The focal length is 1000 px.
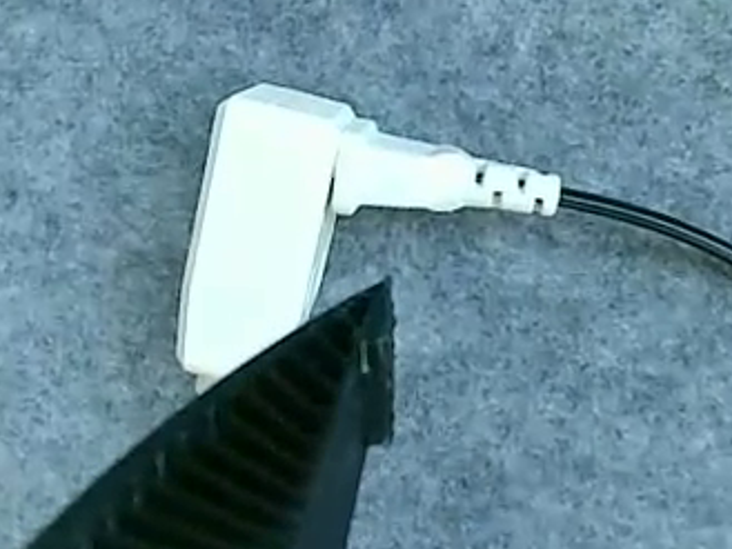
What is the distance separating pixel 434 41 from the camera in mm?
177

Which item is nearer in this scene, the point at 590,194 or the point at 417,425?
the point at 590,194

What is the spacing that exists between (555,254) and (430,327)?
0.027 meters

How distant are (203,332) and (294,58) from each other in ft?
0.172

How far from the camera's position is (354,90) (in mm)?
183

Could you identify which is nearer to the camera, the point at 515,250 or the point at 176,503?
the point at 176,503

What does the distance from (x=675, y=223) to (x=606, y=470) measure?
49mm

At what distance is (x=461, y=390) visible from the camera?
19.2 cm

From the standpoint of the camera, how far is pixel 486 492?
0.196m

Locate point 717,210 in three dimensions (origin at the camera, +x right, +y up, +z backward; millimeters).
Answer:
(62, 11, -174)

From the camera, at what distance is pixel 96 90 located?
0.633 ft

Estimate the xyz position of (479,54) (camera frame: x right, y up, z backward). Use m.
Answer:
(0.020, 0.039, -0.176)

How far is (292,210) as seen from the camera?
0.165 m

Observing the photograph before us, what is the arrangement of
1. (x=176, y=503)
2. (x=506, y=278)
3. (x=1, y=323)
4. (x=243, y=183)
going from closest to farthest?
(x=176, y=503)
(x=243, y=183)
(x=506, y=278)
(x=1, y=323)

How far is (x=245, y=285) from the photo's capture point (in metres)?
0.169

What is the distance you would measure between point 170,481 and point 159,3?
0.375 feet

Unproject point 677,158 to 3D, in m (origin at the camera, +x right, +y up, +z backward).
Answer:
(0.055, 0.020, -0.173)

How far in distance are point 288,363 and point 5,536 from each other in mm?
131

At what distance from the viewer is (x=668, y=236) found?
0.580 ft

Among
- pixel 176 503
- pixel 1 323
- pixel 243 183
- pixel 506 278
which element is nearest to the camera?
pixel 176 503

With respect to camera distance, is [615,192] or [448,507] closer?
[615,192]

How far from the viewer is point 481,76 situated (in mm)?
177

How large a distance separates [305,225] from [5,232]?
72 millimetres
